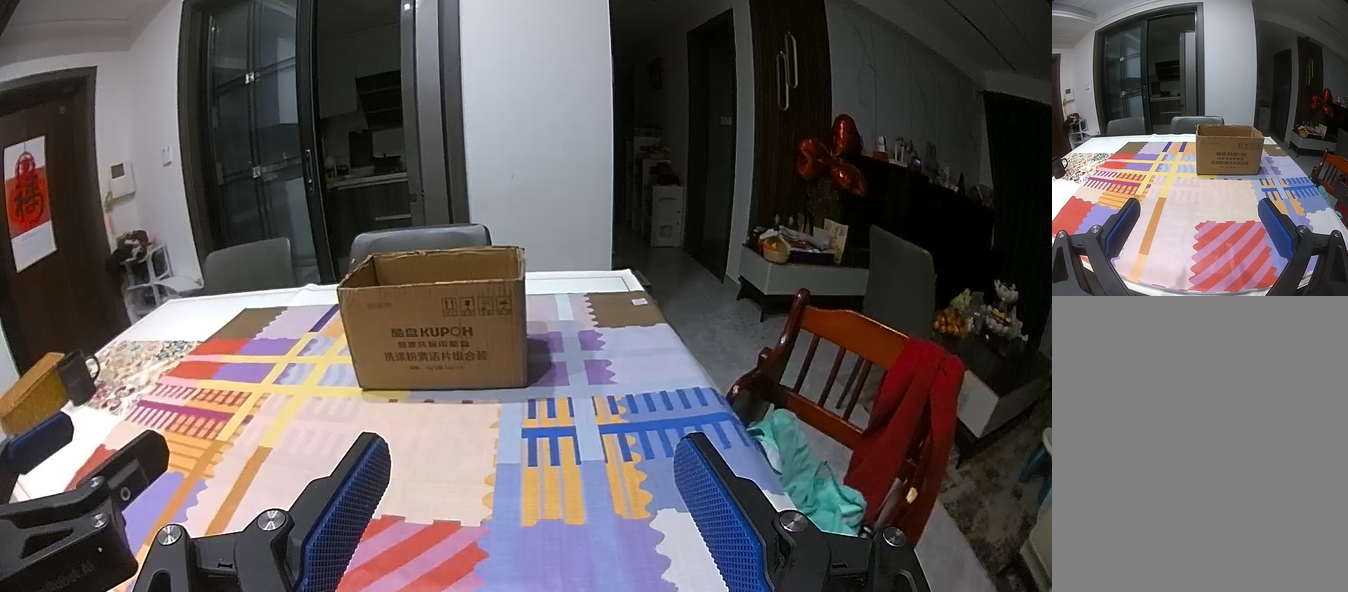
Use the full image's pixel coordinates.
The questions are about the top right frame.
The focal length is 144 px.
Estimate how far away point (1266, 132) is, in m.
3.26
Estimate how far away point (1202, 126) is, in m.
0.58
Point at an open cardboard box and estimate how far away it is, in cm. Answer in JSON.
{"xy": [1229, 151], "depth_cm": 47.0}
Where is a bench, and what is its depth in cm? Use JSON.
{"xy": [1177, 209], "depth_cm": 38.0}
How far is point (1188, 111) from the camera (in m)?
1.80
